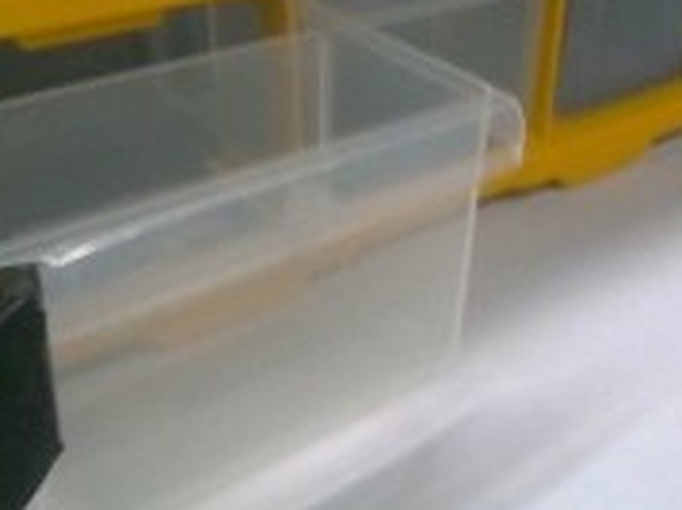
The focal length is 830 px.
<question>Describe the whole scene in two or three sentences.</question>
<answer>A see-through plastic drawer sticks out in the foreground, with a yellow-framed unit holding other clear compartments behind it. Everything rests on a whitish surface, and a dark object pokes in at the left edge. The image is soft and a little blurry.</answer>
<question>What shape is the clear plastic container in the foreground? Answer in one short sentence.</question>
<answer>It is box-shaped, with flat sides and an open top.</answer>
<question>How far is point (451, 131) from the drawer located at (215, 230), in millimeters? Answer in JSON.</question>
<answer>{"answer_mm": 57}</answer>
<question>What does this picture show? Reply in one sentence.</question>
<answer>It is a slightly blurry close-up of a clear plastic drawer in front of a yellow-framed storage unit on a pale surface.</answer>
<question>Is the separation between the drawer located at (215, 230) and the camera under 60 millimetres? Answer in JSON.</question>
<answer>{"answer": false}</answer>
